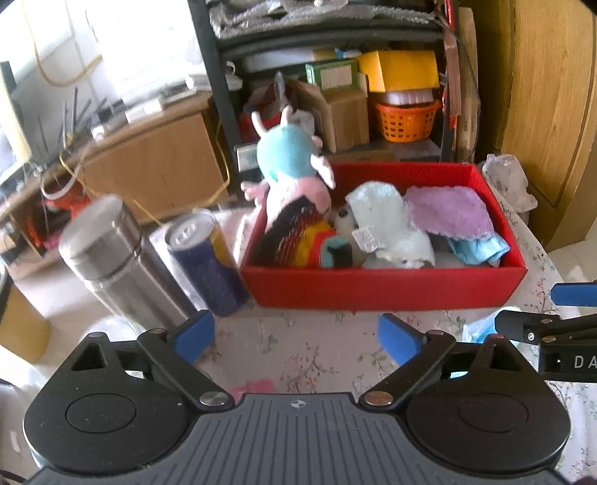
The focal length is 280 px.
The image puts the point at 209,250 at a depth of twenty-three centimetres.
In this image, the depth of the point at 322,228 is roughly twenty-four centimetres.
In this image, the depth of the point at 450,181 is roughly thirty-three centimetres.
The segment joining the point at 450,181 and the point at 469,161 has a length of forty-seven centimetres.
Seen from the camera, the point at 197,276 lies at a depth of twenty-five centimetres.
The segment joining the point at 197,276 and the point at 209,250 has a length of three centimetres.
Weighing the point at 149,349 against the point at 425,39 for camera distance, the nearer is the point at 149,349.
